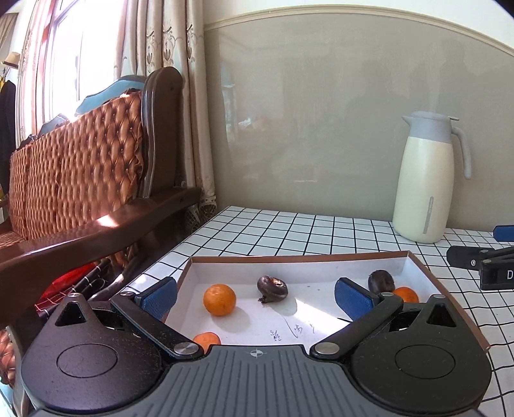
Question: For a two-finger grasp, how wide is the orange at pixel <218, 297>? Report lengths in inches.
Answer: 1.5

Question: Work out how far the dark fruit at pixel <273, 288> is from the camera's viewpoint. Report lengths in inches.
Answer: 11.4

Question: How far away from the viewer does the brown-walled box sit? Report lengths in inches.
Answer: 10.7

